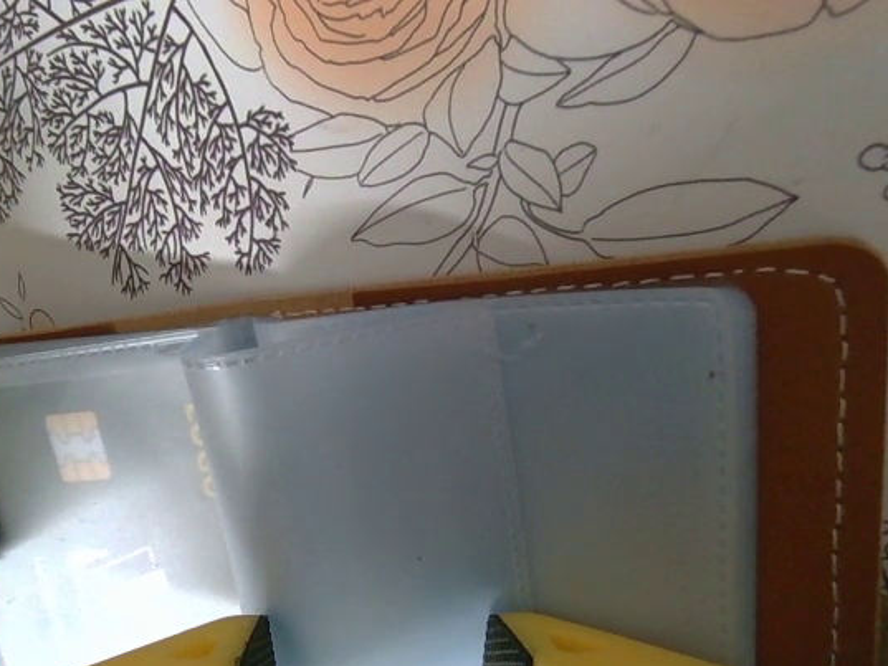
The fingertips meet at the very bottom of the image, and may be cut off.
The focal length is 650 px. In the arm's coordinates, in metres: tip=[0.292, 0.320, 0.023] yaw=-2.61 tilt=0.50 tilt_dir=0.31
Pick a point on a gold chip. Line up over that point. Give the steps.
Gold chip: at (80, 447)
Spot straight below the gripper: (396, 626)
Offset right in the picture ≈ -0.061 m
Offset up in the picture ≈ 0.019 m
Picture right, in the arm's axes = (cos(yaw), sin(yaw)) = (cos(-2.61), sin(-2.61)) = (-0.862, -0.507)
Picture up, in the arm's axes = (-sin(yaw), cos(yaw)) = (0.507, -0.862)
Move = offset right * picture right + offset up * picture up = -0.061 * (-0.862, -0.507) + 0.019 * (0.507, -0.862) = (0.062, 0.015) m
Target = tip + move = (0.292, 0.320) + (0.062, 0.015) = (0.354, 0.335) m
Distance to move = sqrt(0.062^2 + 0.015^2) = 0.064 m
Lined up to begin with (within 0.02 m)? 0.064 >= 0.02, so no
